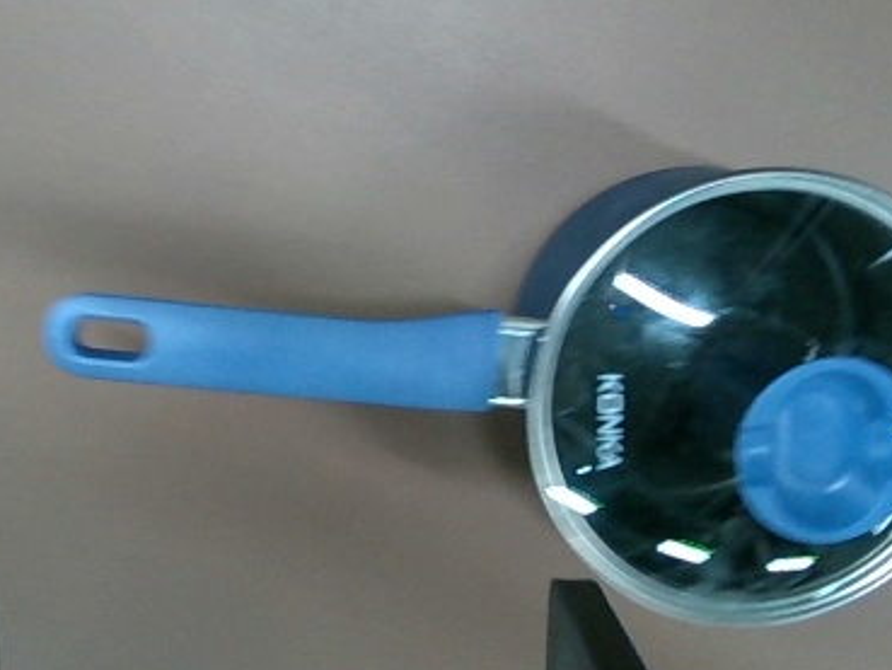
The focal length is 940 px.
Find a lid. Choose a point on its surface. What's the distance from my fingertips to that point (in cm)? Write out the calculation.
Where the fingertips would meet: at (275, 594), depth: about 16.4 cm
Lid: at (690, 470), depth: about 33.6 cm
Forward = object depth - fingertip depth = 33.6 - 16.4 = 17.2 cm
Right of the fingertips: about 13.8 cm
Down from the fingertips: about 2.0 cm
Total distance = sqrt(forward^2 + right^2 + down^2) = sqrt(17.2^2 + 13.8^2 + 2.0^2) = 22.1 cm
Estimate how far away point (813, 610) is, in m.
0.36
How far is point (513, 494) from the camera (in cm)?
43.2
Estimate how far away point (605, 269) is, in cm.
33.1
